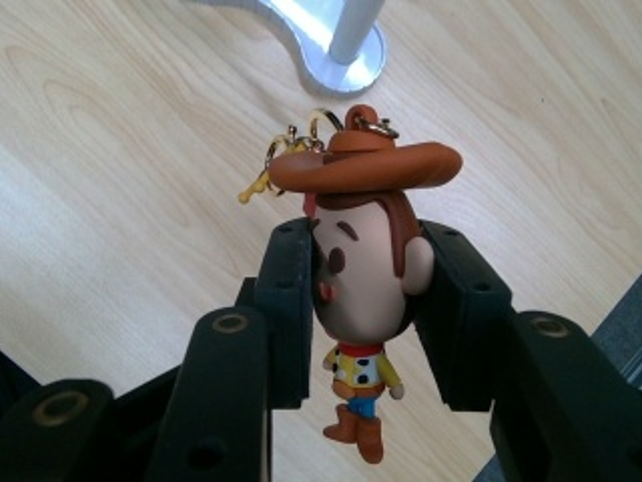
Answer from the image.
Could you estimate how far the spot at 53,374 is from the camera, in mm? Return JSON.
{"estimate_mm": 275}
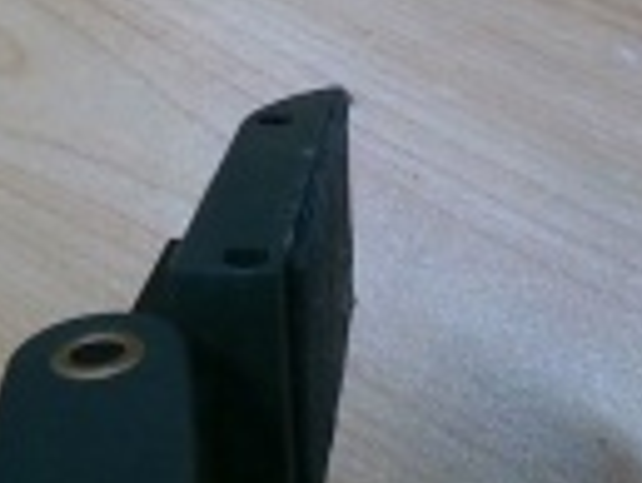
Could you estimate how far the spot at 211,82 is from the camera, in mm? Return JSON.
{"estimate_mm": 154}
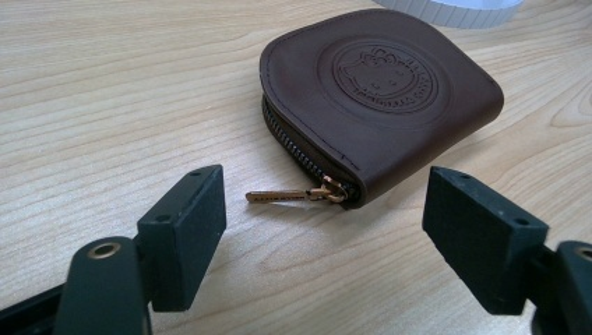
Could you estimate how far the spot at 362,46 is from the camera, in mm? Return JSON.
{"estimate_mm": 146}
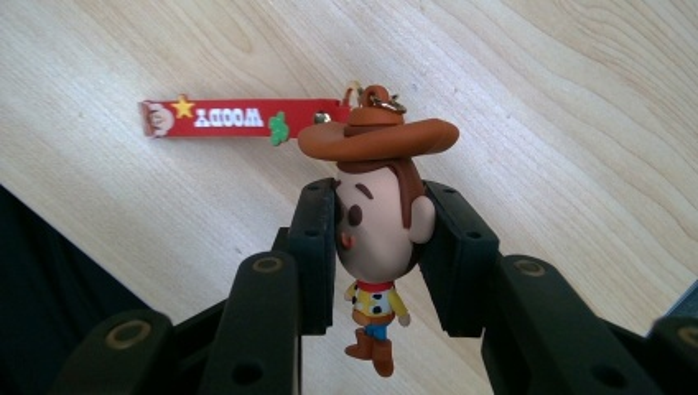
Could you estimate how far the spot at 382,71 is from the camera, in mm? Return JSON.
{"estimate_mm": 188}
